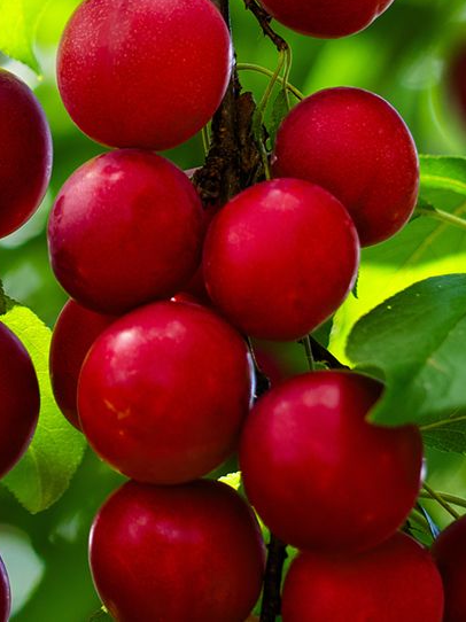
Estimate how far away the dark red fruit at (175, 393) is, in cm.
88.8
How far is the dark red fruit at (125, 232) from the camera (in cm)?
90.5
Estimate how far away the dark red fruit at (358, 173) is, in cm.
91.4
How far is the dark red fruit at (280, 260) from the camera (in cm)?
89.4
